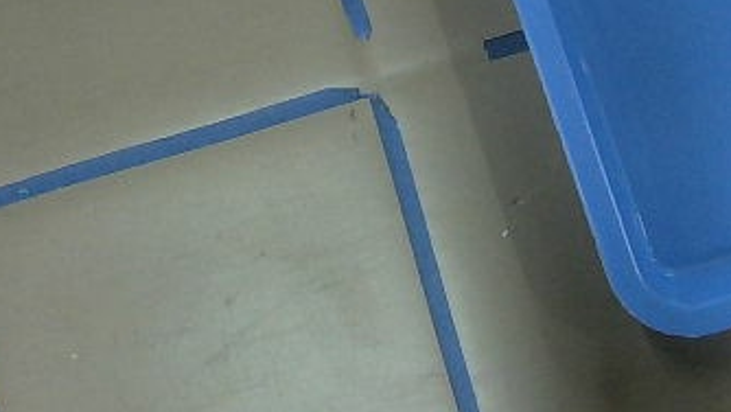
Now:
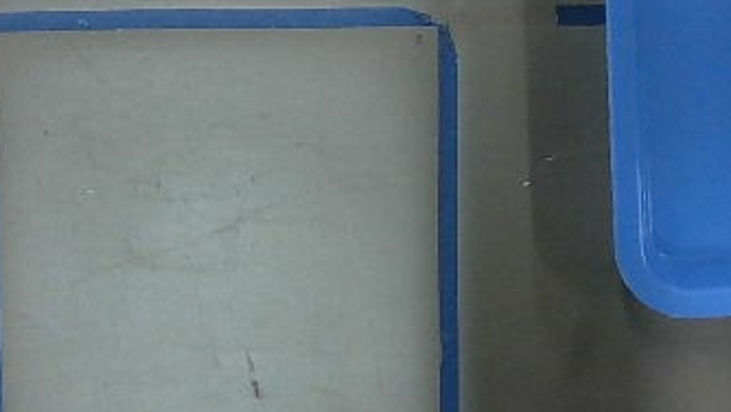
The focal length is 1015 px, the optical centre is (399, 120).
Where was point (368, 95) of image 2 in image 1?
[317, 186]
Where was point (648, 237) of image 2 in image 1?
[646, 256]
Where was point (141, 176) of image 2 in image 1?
[117, 328]
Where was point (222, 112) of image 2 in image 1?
[178, 243]
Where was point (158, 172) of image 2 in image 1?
[133, 319]
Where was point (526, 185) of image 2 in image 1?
[503, 234]
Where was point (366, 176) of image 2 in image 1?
[338, 269]
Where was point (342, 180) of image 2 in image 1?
[315, 280]
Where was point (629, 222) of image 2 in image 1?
[612, 248]
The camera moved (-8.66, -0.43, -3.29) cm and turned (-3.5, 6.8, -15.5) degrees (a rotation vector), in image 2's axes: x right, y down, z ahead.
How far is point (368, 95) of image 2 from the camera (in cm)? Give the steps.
Same point in image 1: (317, 186)
Lens distortion: small
With the camera's turn undone = (317, 186) rotated by (3.5, -6.8, 15.5) degrees = (189, 84)
Disparity in x = 189 - 368 = -179 px
Pixels from centre = 189 - 399 = -210 px
Depth = (focal length * move right - pixels from centre * move ahead) / disparity = (1015 * (-8.66) - (-210) * (-3.29)) / (-179) = (-8789.9 - 690.9) / (-179) = -9480.8 / (-179) = 53.0 cm
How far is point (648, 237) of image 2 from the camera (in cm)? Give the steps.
Same point in image 1: (646, 256)
Lens distortion: small
With the camera's turn undone = (646, 256) rotated by (3.5, -6.8, 15.5) degrees = (486, 235)
Disparity in x = 486 - 648 = -162 px
Pixels from centre = 486 - 399 = 87 px
Depth = (focal length * move right - pixels from centre * move ahead) / disparity = (1015 * (-8.66) - 87 * (-3.29)) / (-162) = (-8789.9 - (-286.23)) / (-162) = -8503.67 / (-162) = 52.5 cm
